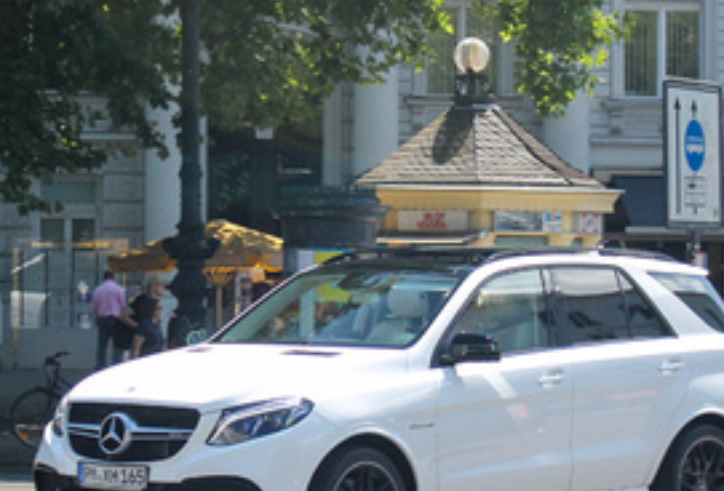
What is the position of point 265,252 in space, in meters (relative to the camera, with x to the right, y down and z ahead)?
(-1.28, 0.09, 27.91)

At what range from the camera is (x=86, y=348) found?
1390 inches

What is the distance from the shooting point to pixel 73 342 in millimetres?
35263

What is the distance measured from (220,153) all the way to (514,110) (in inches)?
214

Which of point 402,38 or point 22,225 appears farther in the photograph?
point 22,225

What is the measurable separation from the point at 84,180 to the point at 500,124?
13457mm

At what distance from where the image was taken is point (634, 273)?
12224mm

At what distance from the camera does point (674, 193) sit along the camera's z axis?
831 inches

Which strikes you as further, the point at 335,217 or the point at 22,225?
the point at 22,225

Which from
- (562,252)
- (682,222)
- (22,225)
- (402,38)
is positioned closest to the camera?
(562,252)

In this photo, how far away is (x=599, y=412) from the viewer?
37.6 ft

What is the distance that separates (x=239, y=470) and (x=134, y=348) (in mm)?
16178

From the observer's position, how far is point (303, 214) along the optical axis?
24054mm

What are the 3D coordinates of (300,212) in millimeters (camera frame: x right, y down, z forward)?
(-709, -385, 24240)

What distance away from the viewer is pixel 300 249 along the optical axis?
2447 centimetres

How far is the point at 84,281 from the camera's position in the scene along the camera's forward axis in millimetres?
35939

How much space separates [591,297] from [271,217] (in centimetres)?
2479

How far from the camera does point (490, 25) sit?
127 ft

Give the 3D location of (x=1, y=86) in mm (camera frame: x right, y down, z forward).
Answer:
(-3712, -1639, 21488)

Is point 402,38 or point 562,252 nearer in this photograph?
point 562,252

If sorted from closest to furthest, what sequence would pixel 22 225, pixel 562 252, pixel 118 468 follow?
pixel 118 468 → pixel 562 252 → pixel 22 225

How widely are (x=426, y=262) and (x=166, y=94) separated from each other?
12.3 metres

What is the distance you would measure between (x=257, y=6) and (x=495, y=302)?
13530mm
